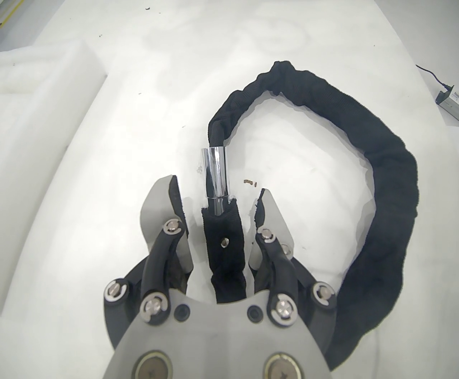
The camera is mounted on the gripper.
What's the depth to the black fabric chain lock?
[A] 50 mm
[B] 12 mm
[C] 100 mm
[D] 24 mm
C
